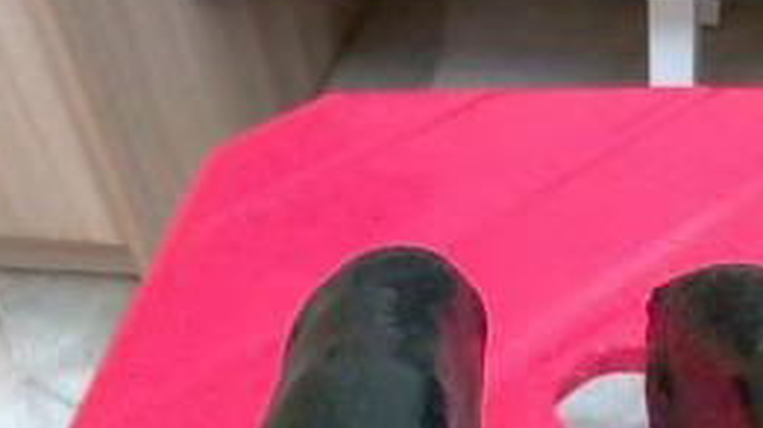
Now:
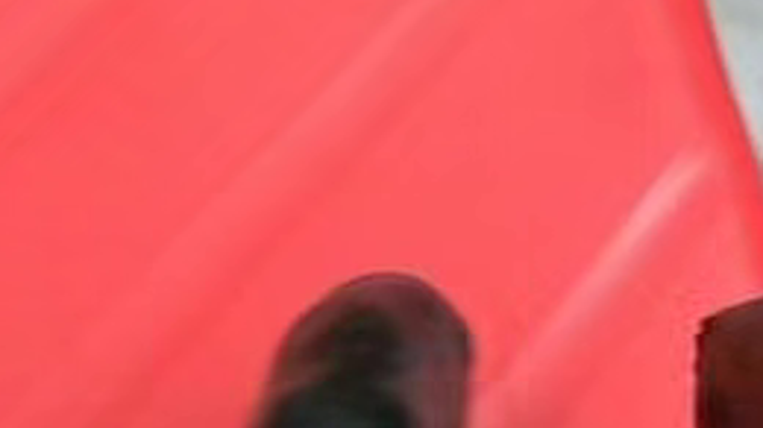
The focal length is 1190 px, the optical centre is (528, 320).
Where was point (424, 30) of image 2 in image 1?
out of view
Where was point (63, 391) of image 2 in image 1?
out of view
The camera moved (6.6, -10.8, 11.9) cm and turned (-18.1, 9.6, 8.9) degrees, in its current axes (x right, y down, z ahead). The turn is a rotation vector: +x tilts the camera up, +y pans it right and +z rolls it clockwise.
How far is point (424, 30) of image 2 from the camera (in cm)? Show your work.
In image 1: out of view, so can't triangulate
Depth ≈ 18.6 cm
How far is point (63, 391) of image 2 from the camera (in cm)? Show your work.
In image 1: out of view, so can't triangulate
Depth ≈ 15.2 cm
